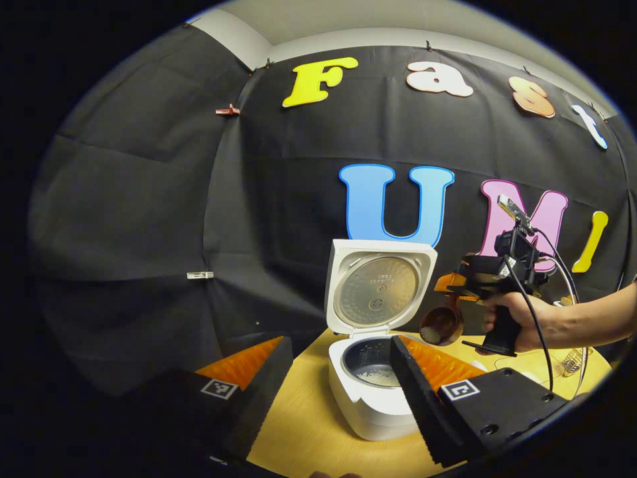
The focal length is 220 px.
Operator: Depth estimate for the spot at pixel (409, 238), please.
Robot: It's roughly 58.0 cm from the lens.
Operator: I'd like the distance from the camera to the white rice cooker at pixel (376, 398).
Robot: Looks like 23.8 cm.
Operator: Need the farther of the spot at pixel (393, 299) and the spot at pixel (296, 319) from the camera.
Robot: The spot at pixel (296, 319) is farther.
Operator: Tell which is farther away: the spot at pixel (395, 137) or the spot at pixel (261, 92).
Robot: I'd go with the spot at pixel (261, 92).
